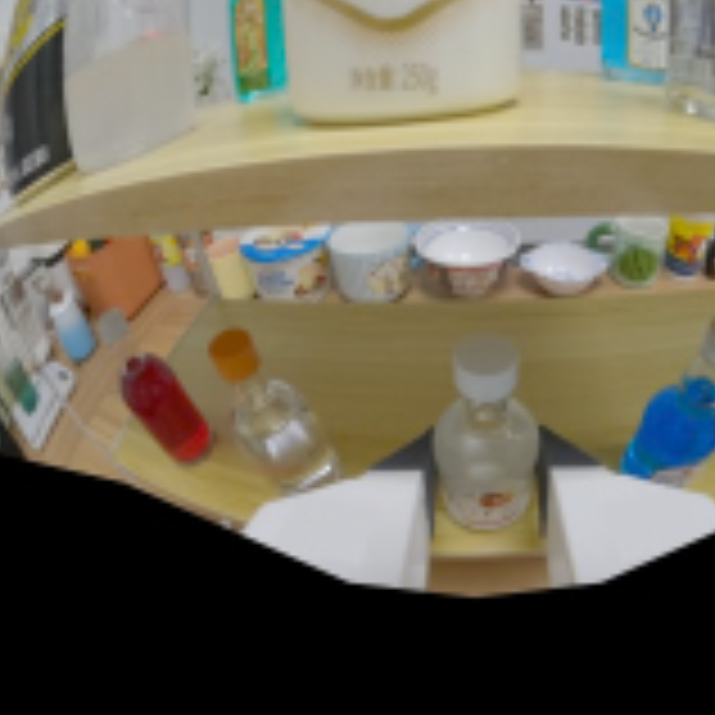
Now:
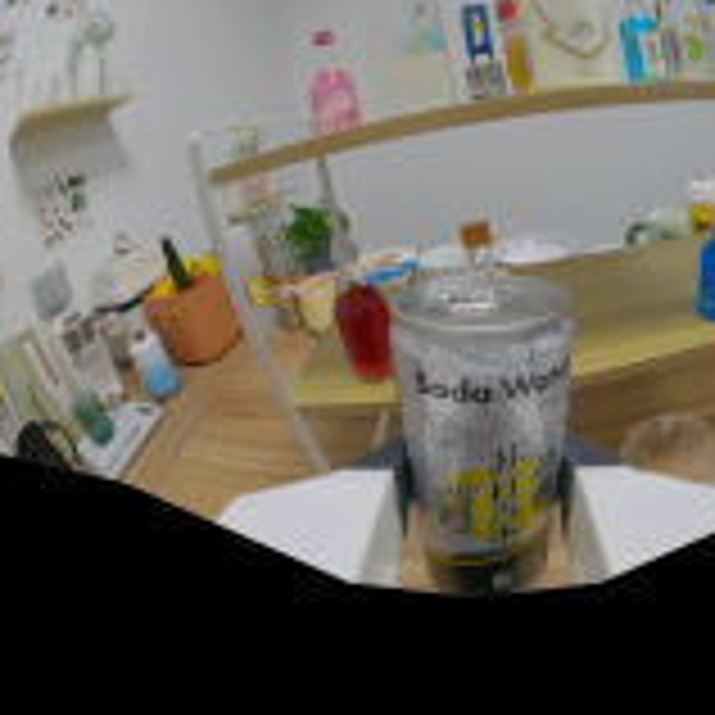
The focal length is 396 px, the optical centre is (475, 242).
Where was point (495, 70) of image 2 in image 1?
hidden
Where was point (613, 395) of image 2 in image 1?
hidden
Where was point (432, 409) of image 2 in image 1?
moved
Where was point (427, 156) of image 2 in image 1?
hidden
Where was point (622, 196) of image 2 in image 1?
hidden
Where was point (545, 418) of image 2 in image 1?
moved
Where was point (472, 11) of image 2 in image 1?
out of view
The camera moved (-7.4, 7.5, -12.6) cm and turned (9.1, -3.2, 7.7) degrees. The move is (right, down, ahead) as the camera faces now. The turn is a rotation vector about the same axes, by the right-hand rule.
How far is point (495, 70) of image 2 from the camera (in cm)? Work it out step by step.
In image 1: hidden, so can't triangulate
Depth by eye: about 184.1 cm
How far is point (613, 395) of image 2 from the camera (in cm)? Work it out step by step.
In image 1: hidden, so can't triangulate
Depth by eye: about 41.3 cm
